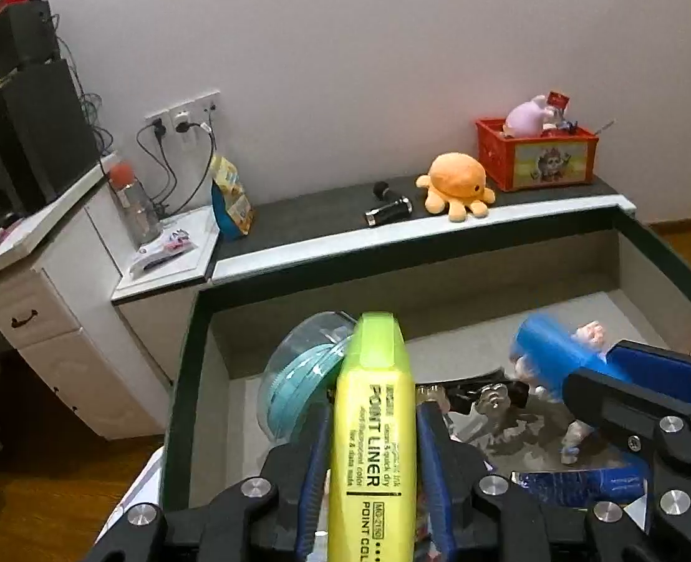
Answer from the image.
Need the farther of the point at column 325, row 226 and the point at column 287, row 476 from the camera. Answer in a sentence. Comparing the point at column 287, row 476 and the point at column 325, row 226, the more distant object is the point at column 325, row 226.
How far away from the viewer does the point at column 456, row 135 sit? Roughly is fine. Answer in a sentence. The depth of the point at column 456, row 135 is 1105mm.
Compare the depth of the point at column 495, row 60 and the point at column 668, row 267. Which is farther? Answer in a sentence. Of the pair the point at column 495, row 60 and the point at column 668, row 267, the one farther out is the point at column 495, row 60.
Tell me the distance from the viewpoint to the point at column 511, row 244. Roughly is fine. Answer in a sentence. The estimated depth of the point at column 511, row 244 from the camera is 216mm.
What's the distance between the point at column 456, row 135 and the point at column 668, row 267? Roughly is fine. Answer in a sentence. The point at column 456, row 135 and the point at column 668, row 267 are 1048mm apart.
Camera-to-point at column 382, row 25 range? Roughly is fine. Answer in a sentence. As far as I can tell, the point at column 382, row 25 is 896mm from the camera.
